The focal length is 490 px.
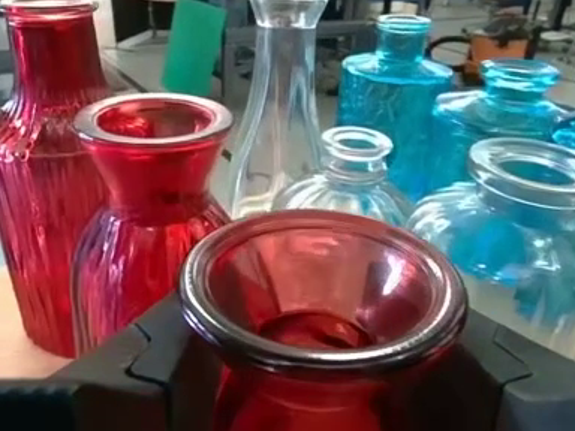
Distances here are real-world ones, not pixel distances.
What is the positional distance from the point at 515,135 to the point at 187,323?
0.181 meters

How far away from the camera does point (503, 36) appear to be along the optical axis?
426.0 cm

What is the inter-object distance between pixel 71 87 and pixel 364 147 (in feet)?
0.346

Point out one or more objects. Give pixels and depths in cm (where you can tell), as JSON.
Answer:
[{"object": "ribbed red cylinder vase", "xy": [51, 153], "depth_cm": 14.5}, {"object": "fluted red vase", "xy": [148, 198], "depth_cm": 11.6}, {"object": "conical clear vase", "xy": [285, 93]}]

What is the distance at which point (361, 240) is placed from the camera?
0.089 metres

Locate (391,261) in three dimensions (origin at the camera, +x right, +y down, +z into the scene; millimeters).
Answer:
(18, 8, 87)

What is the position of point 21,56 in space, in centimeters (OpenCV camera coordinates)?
(-8.2, -4.9, 14.3)

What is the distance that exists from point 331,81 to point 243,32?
1046 millimetres

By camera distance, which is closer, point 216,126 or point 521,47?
point 216,126

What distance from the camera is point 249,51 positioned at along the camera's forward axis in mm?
3609

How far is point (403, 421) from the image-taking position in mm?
79

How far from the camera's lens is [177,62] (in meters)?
3.592

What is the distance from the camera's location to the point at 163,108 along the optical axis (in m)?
0.126

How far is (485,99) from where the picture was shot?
8.80 inches

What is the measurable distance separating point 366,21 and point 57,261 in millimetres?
3906

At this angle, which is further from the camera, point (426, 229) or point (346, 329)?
point (426, 229)

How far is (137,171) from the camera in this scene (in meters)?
0.110
